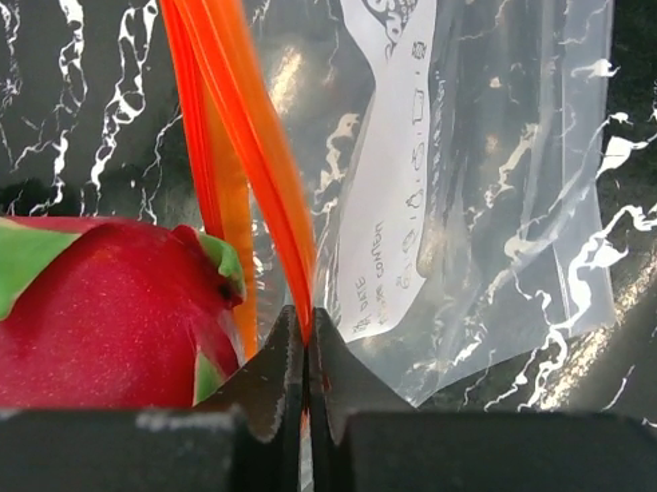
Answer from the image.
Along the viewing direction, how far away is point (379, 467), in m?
0.033 m

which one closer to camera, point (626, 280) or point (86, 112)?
point (626, 280)

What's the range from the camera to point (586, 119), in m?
0.302 m

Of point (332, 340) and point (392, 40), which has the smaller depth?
point (332, 340)

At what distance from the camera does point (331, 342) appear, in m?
0.111 m

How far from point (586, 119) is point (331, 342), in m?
0.259 m

